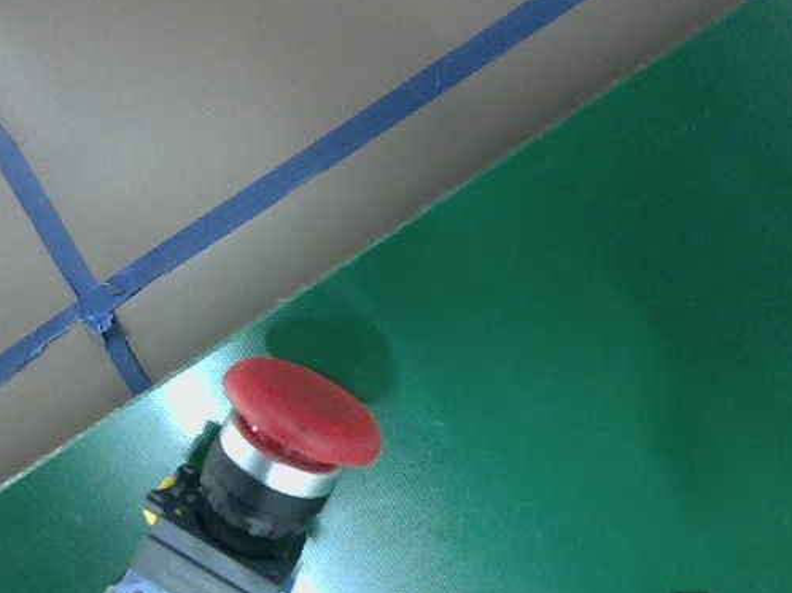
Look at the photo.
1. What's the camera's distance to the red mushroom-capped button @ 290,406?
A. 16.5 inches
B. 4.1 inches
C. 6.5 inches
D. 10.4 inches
C. 6.5 inches
